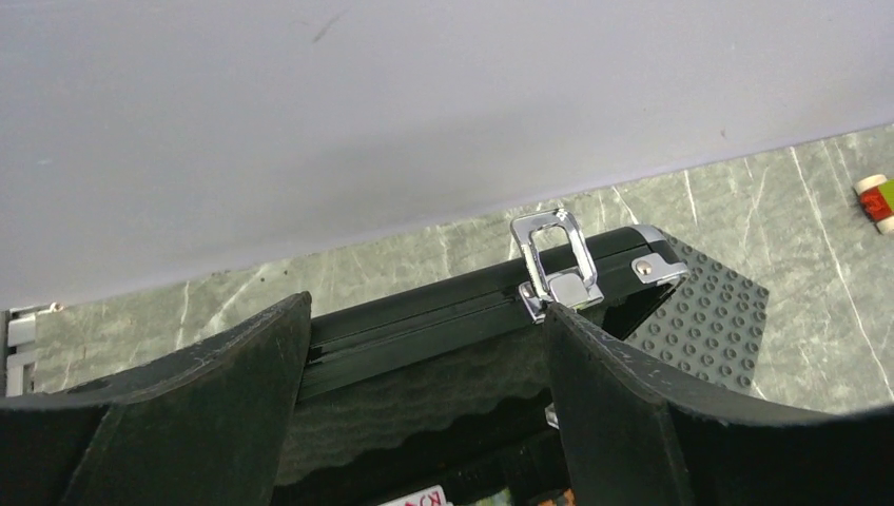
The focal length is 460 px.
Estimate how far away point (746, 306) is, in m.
0.387
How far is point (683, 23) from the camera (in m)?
0.299
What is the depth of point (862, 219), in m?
0.499
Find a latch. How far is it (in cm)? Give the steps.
Position in the image: (566, 287)
Opposite edges: (527, 270), (588, 251)
Size in the image = √((588 - 527)² + (270 - 251)²) = 64 px
Real size ≈ 2.3 cm
Depth = focal length · real size / size in the image = 460 · 2.3 / 64 = 16.5 cm
